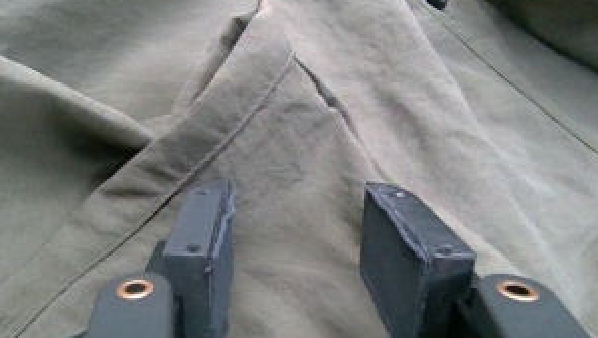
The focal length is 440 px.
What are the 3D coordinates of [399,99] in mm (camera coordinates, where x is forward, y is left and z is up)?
(165, -36, 25)

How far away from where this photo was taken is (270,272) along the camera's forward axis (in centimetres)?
9.7

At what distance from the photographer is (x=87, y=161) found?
0.117 metres

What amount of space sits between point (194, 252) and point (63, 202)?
0.060 metres

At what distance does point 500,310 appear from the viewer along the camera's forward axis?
64mm

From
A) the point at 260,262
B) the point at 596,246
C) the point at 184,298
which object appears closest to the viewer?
the point at 184,298

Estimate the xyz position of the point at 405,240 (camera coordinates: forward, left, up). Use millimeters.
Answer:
(77, -18, -13)

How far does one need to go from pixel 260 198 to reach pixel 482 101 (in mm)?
118

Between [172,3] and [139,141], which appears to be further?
[172,3]

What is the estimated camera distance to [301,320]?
90mm

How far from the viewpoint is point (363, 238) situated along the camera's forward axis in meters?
0.097

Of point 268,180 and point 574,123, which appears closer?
point 268,180

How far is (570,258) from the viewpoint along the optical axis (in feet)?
0.444

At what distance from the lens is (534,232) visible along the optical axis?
135 mm

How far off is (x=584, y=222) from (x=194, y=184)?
0.126 meters

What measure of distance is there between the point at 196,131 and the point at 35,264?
0.047 m

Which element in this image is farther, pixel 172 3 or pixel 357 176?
pixel 172 3

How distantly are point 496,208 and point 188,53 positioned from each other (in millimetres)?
116

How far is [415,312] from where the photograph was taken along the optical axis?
7.5 cm

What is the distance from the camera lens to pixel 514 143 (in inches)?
6.82

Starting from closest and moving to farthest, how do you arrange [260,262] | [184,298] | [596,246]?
[184,298] < [260,262] < [596,246]

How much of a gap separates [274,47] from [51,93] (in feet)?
0.198

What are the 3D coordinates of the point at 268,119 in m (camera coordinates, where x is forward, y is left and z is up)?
(0.115, 0.008, 0.013)
